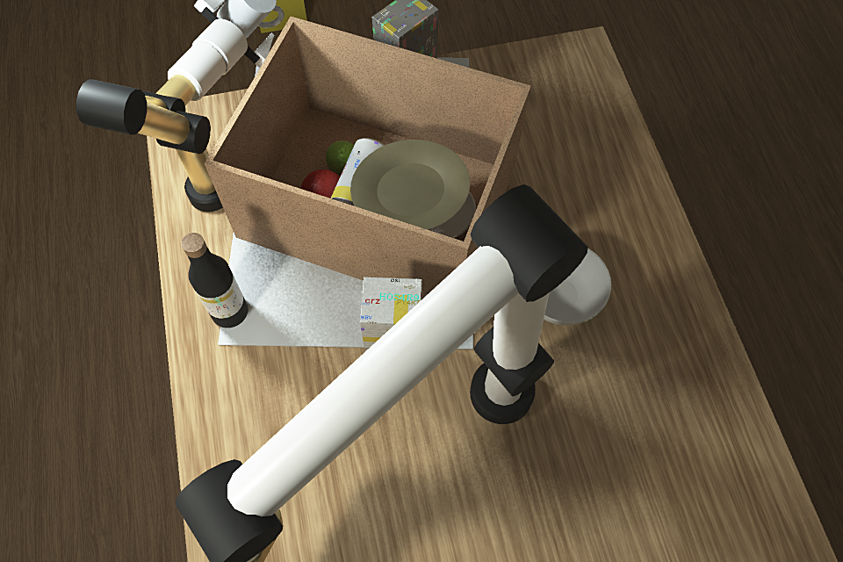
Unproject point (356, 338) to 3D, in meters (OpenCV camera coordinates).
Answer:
(-0.103, 0.092, 1.239)

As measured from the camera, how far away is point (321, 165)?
1.378 meters

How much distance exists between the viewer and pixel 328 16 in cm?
256.1

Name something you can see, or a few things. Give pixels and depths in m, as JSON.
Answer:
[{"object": "bottle", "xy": [214, 283], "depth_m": 1.115}]

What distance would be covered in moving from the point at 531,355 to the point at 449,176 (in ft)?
1.201

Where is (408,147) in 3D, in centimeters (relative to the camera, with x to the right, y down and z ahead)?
(-2.1, -21.4, 125.4)

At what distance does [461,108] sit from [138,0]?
1774 millimetres

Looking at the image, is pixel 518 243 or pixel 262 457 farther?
pixel 262 457

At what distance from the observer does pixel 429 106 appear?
1.302 m

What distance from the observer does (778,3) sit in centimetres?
259.7

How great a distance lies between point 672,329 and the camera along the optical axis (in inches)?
49.31

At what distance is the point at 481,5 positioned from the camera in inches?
101.79

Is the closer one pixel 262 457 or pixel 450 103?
pixel 262 457

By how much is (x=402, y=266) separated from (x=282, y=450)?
1.626 ft

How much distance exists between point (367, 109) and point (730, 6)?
176.5cm

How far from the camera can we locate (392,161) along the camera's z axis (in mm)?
1248

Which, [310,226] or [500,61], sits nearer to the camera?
[310,226]

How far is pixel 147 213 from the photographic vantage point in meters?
2.230
